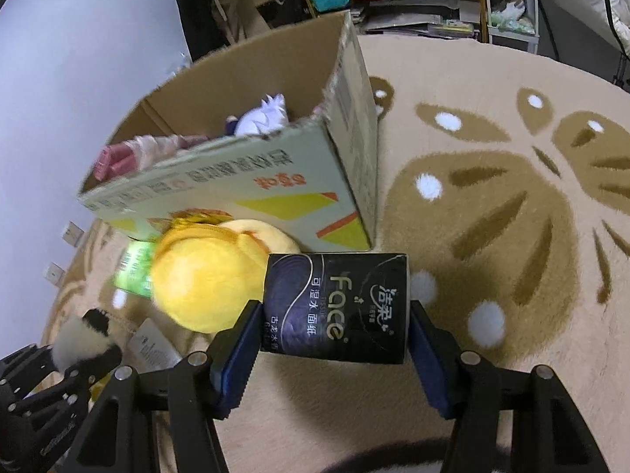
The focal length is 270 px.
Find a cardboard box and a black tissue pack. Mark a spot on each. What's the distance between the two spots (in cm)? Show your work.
Cardboard box: at (306, 179), depth ≈ 11.8 cm
Black tissue pack: at (328, 305), depth ≈ 10.7 cm
Difference in the image plane ≈ 5.4 cm
Depth difference = 11.8 − 10.7 = 1.1 cm
Distance = √(difference in the image plane² + depth difference²) = √(5.4² + 1.1²) = 5.5 cm
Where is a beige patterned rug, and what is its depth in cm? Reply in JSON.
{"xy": [532, 186], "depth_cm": 16.6}
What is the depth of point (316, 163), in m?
0.108
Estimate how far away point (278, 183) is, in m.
0.122
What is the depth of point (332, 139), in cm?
9.8
